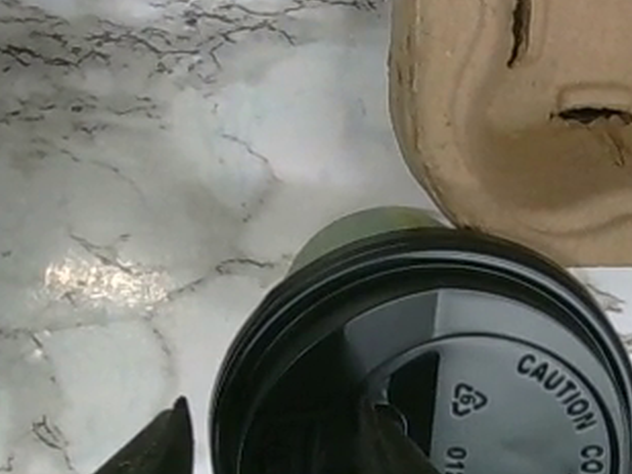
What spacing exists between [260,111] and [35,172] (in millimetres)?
75

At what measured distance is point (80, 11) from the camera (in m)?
0.25

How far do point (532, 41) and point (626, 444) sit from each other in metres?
0.10

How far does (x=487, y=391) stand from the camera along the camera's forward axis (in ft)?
0.50

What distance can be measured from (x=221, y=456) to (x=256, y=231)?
116 mm

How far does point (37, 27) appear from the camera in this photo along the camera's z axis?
0.25 meters

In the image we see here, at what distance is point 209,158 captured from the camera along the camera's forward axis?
25.9 cm

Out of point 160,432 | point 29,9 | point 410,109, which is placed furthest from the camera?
point 29,9

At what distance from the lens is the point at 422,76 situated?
169mm

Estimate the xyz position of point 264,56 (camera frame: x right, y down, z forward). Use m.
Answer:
(-0.016, -0.055, 0.252)

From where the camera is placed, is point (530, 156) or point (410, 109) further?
point (530, 156)

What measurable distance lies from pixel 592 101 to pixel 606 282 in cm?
8.2

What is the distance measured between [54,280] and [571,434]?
179mm

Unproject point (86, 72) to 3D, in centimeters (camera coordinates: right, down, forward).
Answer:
(-7.1, -5.0, 25.3)

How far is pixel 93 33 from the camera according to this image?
0.25 meters

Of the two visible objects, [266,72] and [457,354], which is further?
[266,72]

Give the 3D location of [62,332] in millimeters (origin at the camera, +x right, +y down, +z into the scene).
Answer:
(-87, 33, 271)

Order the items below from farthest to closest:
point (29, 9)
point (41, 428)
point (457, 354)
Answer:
point (41, 428) → point (29, 9) → point (457, 354)

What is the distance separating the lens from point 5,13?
0.25 metres

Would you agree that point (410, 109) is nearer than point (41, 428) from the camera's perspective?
Yes

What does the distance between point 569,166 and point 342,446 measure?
8.6 centimetres

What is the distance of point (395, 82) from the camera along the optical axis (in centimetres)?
19.4

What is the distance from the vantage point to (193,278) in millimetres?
268
